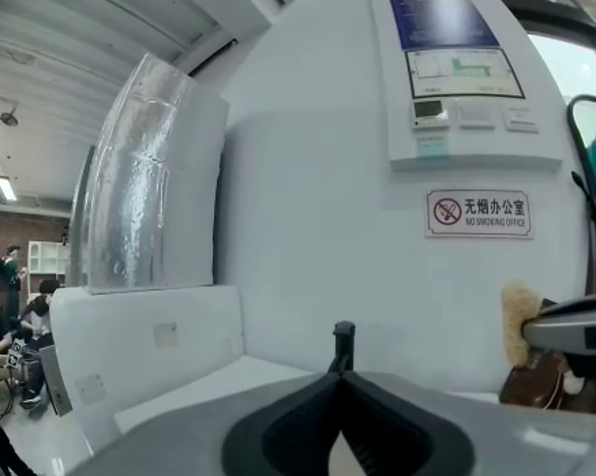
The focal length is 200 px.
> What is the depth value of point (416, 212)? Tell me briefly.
Close to 44.0 cm.
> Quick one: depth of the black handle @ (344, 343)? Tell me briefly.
36.7 cm or so.
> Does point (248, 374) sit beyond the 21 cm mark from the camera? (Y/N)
Y
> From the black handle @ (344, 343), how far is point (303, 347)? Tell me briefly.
Around 20.6 cm.
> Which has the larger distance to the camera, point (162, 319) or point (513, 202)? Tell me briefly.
It would be point (162, 319).
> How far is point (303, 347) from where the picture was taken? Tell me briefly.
I'd say 53.0 cm.
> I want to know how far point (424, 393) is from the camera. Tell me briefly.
Approximately 6.1 cm.
